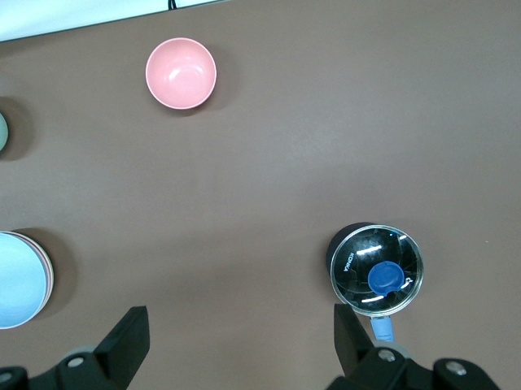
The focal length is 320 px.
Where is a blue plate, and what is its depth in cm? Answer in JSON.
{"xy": [14, 279], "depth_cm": 65.4}
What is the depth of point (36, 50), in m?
0.66
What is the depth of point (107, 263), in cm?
67.8
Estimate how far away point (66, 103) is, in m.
0.66
